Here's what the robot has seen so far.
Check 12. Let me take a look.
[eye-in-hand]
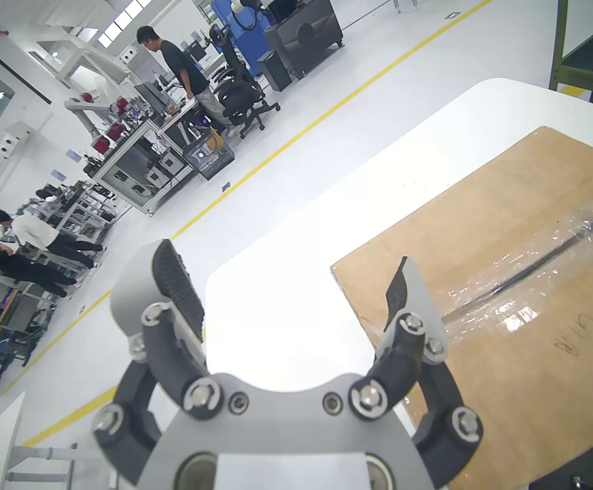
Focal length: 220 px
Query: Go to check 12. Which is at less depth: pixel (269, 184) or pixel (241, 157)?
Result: Pixel (269, 184), I think.
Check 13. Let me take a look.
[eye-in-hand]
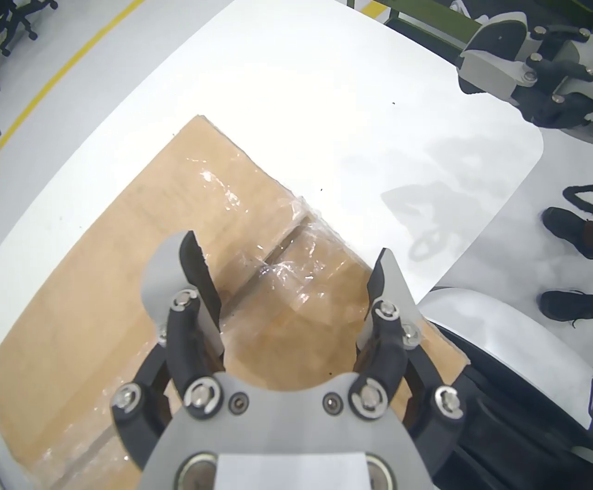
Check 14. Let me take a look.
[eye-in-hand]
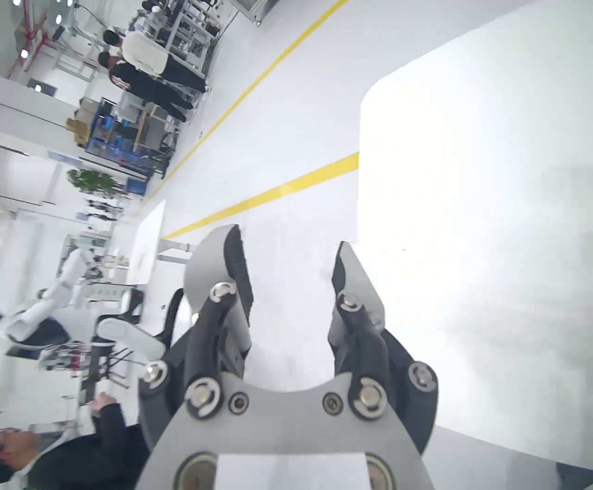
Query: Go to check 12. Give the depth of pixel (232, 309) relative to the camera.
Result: Maybe 0.6 m.
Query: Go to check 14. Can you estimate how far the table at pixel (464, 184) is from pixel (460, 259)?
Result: It comes to 0.1 m.
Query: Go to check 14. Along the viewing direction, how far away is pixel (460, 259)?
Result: Maybe 0.3 m.
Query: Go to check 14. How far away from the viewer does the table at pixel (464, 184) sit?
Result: Close to 0.3 m.
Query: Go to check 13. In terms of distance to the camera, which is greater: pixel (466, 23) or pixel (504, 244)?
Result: Looks like pixel (504, 244).
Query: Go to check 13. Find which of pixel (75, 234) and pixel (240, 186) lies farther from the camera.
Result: It would be pixel (75, 234).
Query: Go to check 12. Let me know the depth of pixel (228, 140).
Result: 3.2 m, roughly.
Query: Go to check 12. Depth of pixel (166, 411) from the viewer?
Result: It's roughly 1.3 m from the lens.
